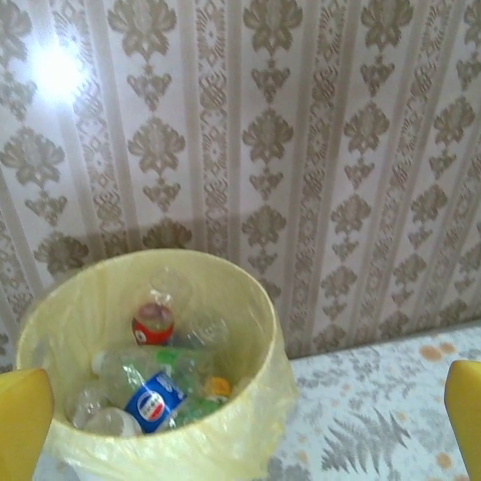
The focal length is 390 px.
Would going 10 centimeters forward leave the gripper's fingertips short of the bottle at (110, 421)?
A) Yes B) No

A

Looking at the image, are the gripper's fingertips to the left or to the right of the bottle?
A) right B) left

A

Is the blue label to the left or right of the yellowish bag at (84, 315) in the image?
A) right B) left

A

Select down or up: on screen, which way is the yellowish bag at (84, 315) from the blue label?
A) up B) down

A

robot gripper, avoid the bottle: which vertical image direction?
A) up B) down

A

